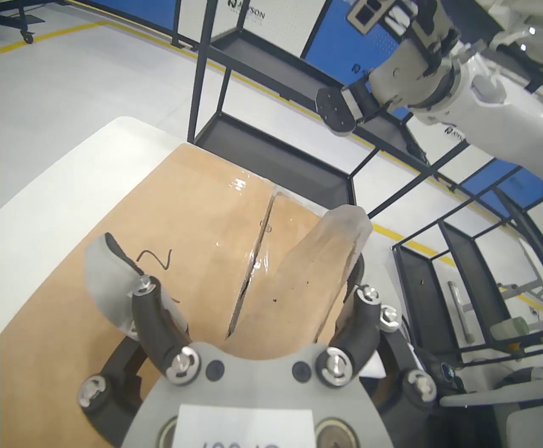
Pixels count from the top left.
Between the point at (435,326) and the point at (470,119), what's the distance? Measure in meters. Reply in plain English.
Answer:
Straight line: 1.53m.
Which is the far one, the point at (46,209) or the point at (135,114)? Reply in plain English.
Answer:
I think the point at (135,114).
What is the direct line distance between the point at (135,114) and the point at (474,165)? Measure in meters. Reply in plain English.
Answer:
Around 4.21m, point to point.
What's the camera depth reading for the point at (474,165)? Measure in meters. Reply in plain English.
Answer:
Roughly 2.71m from the viewpoint.
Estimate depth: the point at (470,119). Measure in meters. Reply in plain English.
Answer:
I'd say 0.25m.
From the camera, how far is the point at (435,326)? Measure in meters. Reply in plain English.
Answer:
It's 1.25m away.
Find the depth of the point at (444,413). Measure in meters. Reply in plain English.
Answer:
Maybe 0.52m.
